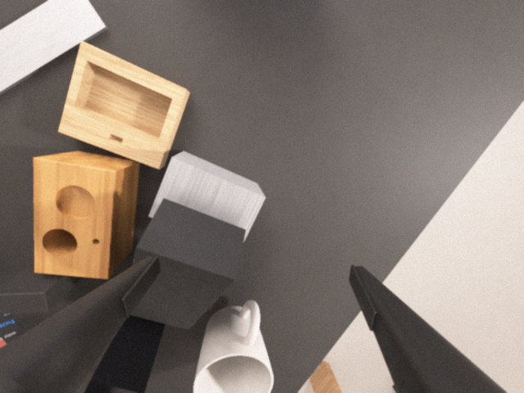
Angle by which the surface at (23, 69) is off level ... 0°
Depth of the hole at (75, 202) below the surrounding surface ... 0.005 metres
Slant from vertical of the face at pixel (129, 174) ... 0°
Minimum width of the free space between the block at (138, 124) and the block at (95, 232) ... 0.005 metres
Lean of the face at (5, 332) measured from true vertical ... 0°
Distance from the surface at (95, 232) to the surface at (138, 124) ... 0.104 metres
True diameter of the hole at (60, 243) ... 0.025 metres
